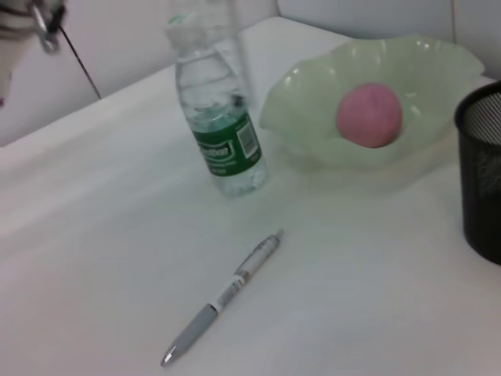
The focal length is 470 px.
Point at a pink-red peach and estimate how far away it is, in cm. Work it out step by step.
Location: (369, 115)
Edges: (336, 115), (402, 115)
Size in pixels = 402 - 336 = 66 px
Actual size ≈ 6.4 cm
Distance from the camera = focal length × actual size / size in pixels = 470 × 6.4 / 66 = 45.6 cm
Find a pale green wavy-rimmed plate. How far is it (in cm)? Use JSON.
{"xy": [438, 47], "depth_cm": 50.6}
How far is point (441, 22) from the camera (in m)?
0.57
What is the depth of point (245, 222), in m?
0.46
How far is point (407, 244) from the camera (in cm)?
37.6
